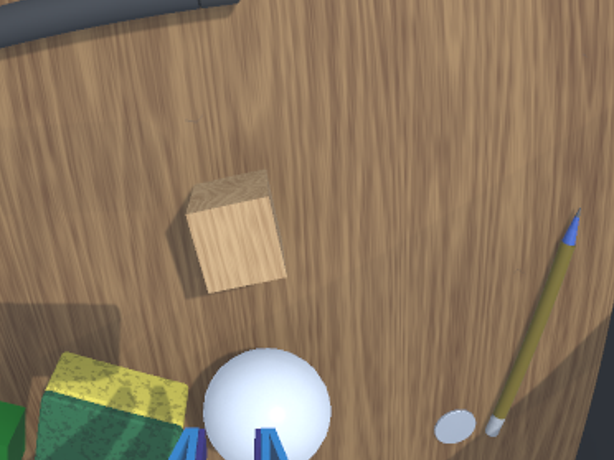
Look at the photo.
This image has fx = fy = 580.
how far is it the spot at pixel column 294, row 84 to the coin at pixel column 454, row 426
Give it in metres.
0.197 m

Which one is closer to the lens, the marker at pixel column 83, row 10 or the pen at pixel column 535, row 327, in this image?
the marker

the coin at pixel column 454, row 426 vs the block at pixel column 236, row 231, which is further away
the coin

